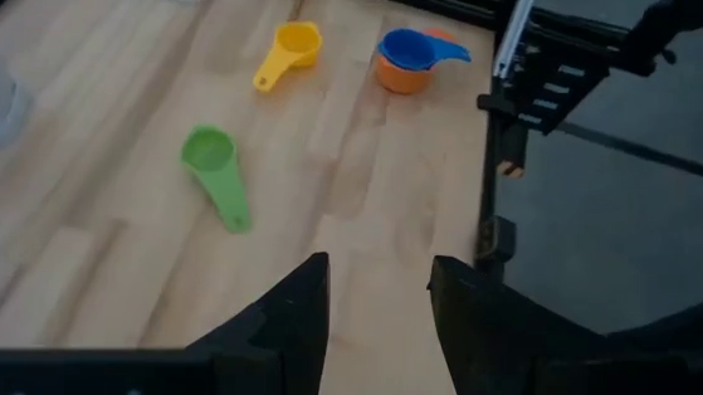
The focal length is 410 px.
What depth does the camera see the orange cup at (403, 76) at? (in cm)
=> approximately 58.5 cm
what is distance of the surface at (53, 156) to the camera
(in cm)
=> approximately 48.1 cm
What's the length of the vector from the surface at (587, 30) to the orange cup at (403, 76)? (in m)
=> approximately 0.412 m
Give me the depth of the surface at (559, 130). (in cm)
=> approximately 189.8 cm
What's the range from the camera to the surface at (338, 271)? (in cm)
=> approximately 47.2 cm
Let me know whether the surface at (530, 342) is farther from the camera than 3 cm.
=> yes
